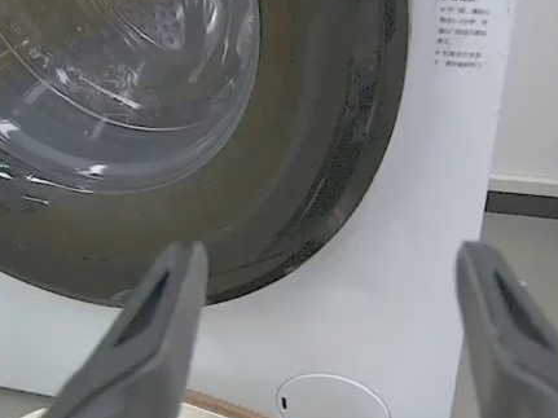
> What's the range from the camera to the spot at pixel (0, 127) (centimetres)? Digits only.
55.0
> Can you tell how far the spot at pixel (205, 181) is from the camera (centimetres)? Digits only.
47.5
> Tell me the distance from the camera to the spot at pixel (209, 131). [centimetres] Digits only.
49.6
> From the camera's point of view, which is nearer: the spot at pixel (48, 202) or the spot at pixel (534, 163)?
spot at pixel (48, 202)
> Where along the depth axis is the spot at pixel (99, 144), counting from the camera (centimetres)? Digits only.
55.1
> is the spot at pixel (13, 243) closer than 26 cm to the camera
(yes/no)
No.
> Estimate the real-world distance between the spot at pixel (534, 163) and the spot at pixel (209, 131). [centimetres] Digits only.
62.7
